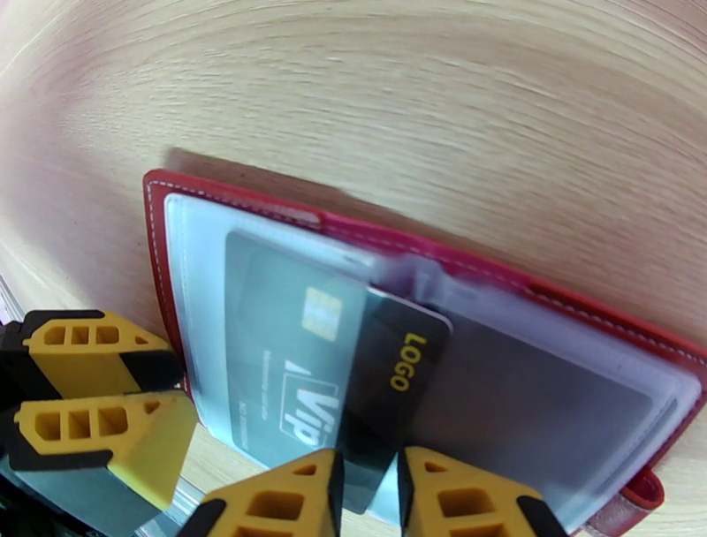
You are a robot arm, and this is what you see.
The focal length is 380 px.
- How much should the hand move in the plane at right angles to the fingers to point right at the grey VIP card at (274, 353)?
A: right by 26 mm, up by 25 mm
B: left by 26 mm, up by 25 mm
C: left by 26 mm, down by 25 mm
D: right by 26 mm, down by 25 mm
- B
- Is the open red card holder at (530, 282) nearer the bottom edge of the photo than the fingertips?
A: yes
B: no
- B
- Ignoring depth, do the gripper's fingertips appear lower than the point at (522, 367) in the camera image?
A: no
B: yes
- B
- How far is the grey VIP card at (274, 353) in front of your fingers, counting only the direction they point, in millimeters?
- 16 mm
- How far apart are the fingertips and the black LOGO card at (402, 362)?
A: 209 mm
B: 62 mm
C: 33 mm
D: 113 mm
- C
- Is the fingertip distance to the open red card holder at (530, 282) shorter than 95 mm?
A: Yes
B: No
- A
